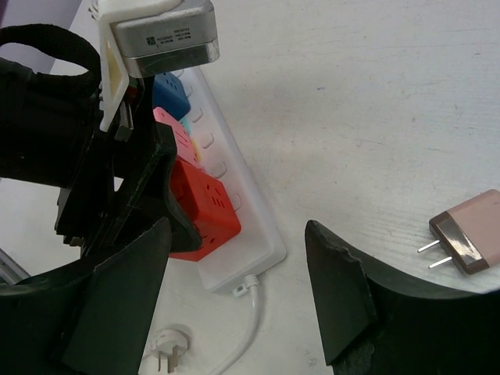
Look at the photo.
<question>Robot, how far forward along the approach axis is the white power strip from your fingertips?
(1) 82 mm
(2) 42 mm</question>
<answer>(2) 42 mm</answer>
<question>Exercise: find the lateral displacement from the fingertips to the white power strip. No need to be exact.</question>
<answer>7 mm right</answer>
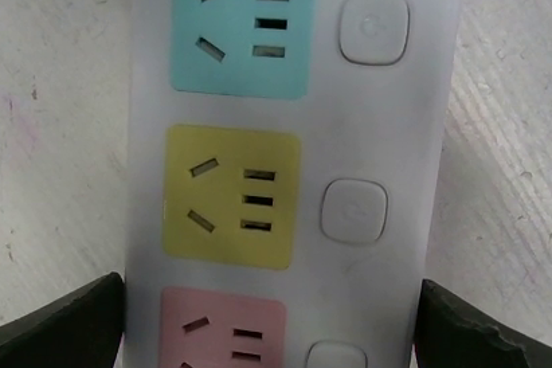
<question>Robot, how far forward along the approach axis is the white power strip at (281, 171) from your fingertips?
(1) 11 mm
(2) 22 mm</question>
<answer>(1) 11 mm</answer>
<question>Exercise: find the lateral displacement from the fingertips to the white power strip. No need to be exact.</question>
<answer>4 mm right</answer>
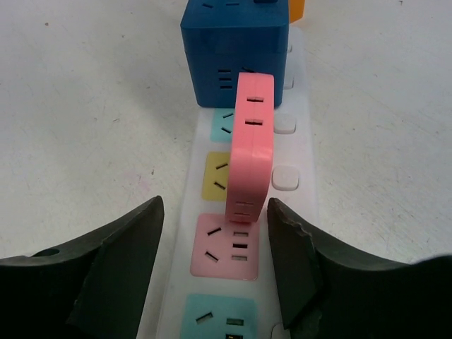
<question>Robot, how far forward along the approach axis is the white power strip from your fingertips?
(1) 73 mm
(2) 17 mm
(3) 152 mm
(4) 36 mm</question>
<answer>(4) 36 mm</answer>
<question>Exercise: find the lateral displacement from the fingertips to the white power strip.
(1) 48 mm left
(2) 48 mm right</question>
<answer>(2) 48 mm right</answer>
